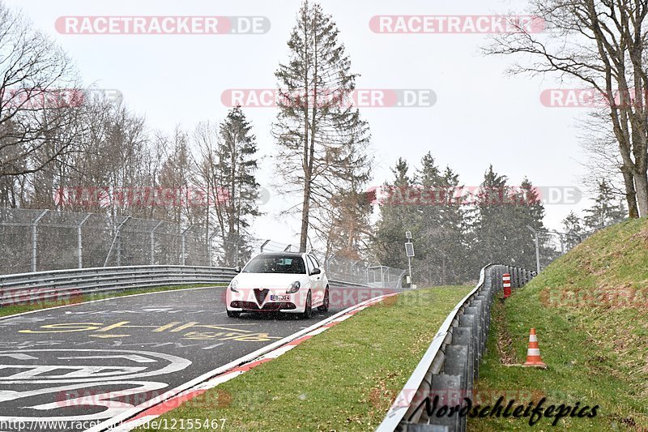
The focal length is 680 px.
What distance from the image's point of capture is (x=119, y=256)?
73.5 feet

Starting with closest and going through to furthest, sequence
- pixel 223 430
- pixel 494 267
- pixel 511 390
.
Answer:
1. pixel 223 430
2. pixel 511 390
3. pixel 494 267

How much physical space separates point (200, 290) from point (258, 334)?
11672mm

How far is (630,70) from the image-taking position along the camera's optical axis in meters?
27.1

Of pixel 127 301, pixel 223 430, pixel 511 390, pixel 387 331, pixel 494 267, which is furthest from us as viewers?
pixel 494 267

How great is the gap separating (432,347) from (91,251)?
17.8 metres

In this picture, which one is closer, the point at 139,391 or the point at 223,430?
the point at 223,430

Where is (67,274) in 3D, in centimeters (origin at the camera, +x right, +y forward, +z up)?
(-702, 1866, -160)

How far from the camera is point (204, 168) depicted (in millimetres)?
56312

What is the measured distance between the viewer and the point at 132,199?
48844 millimetres

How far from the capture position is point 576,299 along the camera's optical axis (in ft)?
53.3

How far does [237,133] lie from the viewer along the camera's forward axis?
188 feet

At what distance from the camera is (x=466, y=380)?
18.3 feet

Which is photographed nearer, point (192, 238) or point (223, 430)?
point (223, 430)

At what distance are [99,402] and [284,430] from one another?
2.08 meters

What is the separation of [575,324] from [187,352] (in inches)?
324

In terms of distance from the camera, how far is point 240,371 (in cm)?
796

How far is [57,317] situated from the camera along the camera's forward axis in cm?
1445

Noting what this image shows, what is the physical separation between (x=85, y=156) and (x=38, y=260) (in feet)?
89.4

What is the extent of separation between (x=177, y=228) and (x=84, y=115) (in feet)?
71.0

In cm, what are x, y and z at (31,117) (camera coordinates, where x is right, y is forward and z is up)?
(-1537, 3575, 514)

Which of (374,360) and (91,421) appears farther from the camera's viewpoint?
(374,360)

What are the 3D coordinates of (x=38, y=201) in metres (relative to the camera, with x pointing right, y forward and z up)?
(-16.80, 40.09, 0.86)
